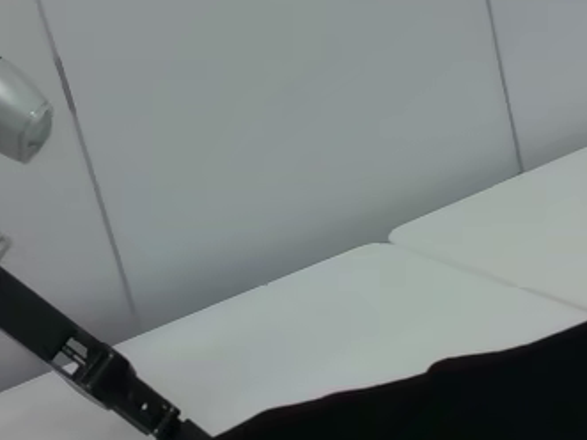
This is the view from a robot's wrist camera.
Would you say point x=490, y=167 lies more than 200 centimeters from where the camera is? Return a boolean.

false

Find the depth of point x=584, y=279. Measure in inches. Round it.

29 inches

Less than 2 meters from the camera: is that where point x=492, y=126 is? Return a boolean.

true

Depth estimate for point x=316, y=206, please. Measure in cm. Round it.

97 centimeters

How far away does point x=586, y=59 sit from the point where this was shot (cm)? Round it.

104 centimeters

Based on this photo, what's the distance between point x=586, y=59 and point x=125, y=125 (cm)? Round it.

46 centimeters

